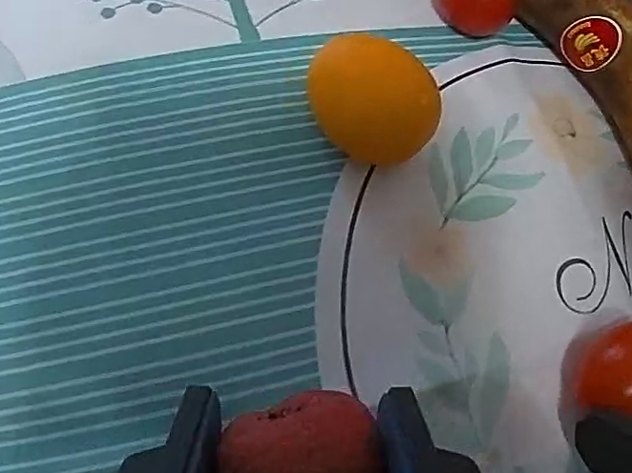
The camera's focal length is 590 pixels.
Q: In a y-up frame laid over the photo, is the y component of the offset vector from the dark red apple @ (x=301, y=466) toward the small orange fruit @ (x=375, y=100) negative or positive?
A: Positive
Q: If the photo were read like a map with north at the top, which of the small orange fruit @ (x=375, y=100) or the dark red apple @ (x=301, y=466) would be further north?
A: The small orange fruit
